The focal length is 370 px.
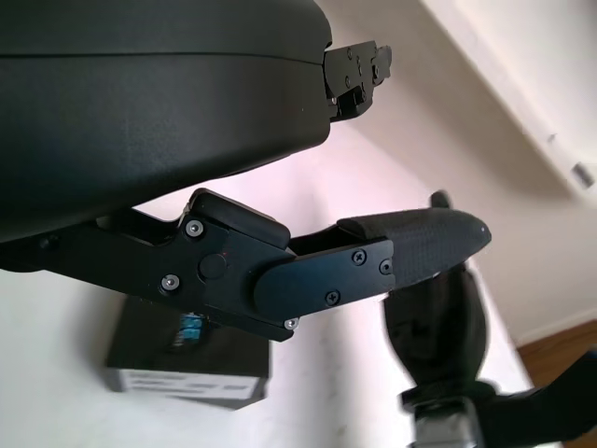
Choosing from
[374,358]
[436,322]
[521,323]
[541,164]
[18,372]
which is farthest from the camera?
[521,323]

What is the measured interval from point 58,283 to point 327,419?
23.5 cm

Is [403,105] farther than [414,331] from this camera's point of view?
Yes

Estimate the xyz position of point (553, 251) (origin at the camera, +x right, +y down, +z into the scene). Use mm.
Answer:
(749, 90, 1065)

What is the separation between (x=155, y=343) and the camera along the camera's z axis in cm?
20.6

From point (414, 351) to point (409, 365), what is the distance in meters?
0.012

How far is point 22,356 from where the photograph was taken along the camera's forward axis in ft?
0.655

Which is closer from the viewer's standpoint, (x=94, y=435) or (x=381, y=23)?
(x=94, y=435)

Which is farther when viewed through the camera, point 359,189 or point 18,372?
point 359,189

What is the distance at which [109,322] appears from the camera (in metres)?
0.239

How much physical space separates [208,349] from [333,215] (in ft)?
1.097

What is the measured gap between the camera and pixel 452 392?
0.246 meters

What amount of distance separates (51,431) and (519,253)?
3.854 feet

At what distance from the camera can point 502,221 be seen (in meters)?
0.984

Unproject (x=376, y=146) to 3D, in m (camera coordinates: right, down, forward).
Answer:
(0.173, -0.166, 0.814)

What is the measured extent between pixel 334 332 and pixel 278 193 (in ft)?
0.589

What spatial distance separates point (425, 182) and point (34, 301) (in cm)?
83.6

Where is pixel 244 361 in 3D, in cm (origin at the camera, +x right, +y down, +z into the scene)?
(-3.1, 8.1, 21.0)

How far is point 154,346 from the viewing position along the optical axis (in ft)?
0.671

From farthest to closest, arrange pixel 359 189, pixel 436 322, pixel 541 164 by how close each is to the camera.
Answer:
pixel 541 164, pixel 359 189, pixel 436 322

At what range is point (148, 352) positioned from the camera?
0.202m

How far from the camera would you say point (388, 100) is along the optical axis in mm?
744

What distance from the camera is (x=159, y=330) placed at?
21.2 cm
